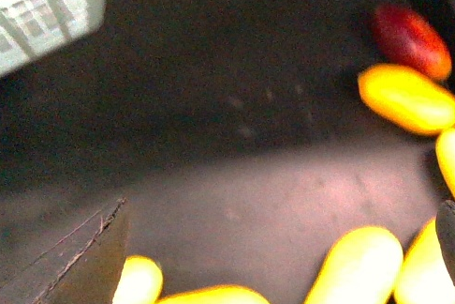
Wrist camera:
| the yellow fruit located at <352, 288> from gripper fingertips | 28.6 centimeters |
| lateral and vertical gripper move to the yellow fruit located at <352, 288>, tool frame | right 8.4 centimeters, then down 23.0 centimeters |
